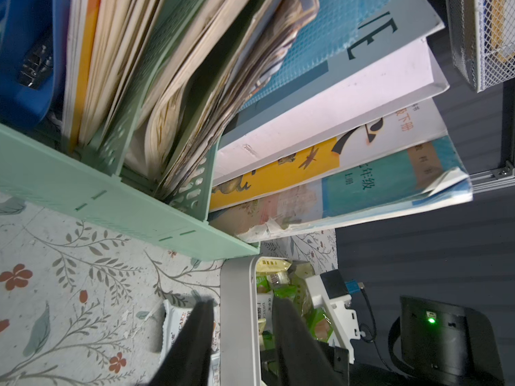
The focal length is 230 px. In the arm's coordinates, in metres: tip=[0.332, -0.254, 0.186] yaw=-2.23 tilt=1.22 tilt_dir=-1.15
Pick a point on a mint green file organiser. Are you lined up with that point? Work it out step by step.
Mint green file organiser: pixel (96, 196)
Going straight down, the gripper lands at: (76, 312)
Error right in the picture ≈ -0.031 m, ignoring height (the point only appears right of the landing spot because of the viewpoint)
Error up in the picture ≈ 0.070 m
Picture right, in the arm's axes = (cos(yaw), sin(yaw)) = (cos(-2.23), sin(-2.23)) = (-0.612, -0.790)
Picture up, in the arm's axes = (-sin(yaw), cos(yaw)) = (0.790, -0.612)
Move = error right × picture right + error up × picture up = -0.031 × (-0.612, -0.790) + 0.070 × (0.790, -0.612) = (0.074, -0.018) m
Target = tip + move = (0.332, -0.254) + (0.074, -0.018) = (0.406, -0.272) m
Length of the move = √(0.074² + (-0.018)²) = 0.076 m
Lined up (within 0.02 m)? 0.076 ≥ 0.02, so no
